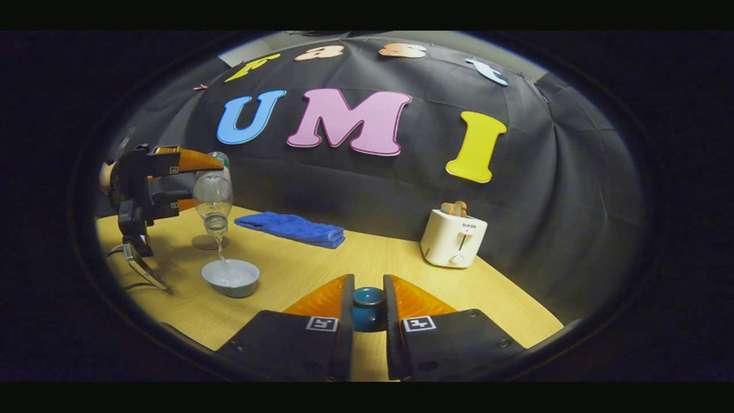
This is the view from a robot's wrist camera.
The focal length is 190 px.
Out of the teacup lid seen at column 367, row 310 and the white toaster seen at column 453, row 237, closest to the camera is the teacup lid.
The folded blue cloth seen at column 292, row 228 is at a depth of 0.562 m.
Measured in 3D, the distance from the white toaster seen at column 453, row 237 to the table seen at column 321, row 261 is 0.326 m.
